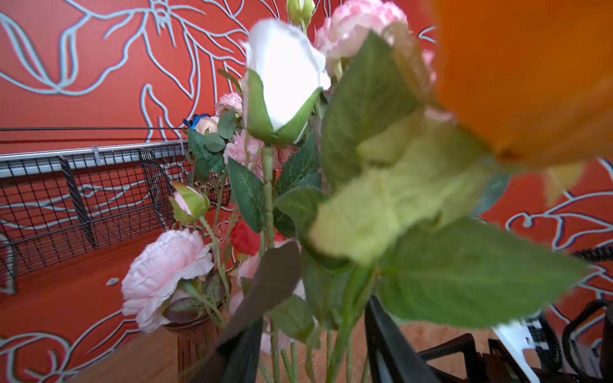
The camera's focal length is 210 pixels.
Prompt: can u tell if the pink peony at (x=177, y=258) is left or right of gripper
(A) right
(B) left
Response: B

Prompt: Give the fingertip-relative position of the pink bloom at (x=230, y=100), gripper frame.
(A) right: 138 mm, then down: 42 mm, then forward: 342 mm
(B) left: 138 mm, then up: 42 mm, then forward: 342 mm
(C) right: 138 mm, then up: 42 mm, then forward: 342 mm
(D) left: 138 mm, then down: 42 mm, then forward: 342 mm
Response: B

Prompt: Please estimate how far the pink peony at (x=177, y=258) lies ahead of the gripper tips along its pointing axis.
(A) 127 mm
(B) 65 mm
Response: B

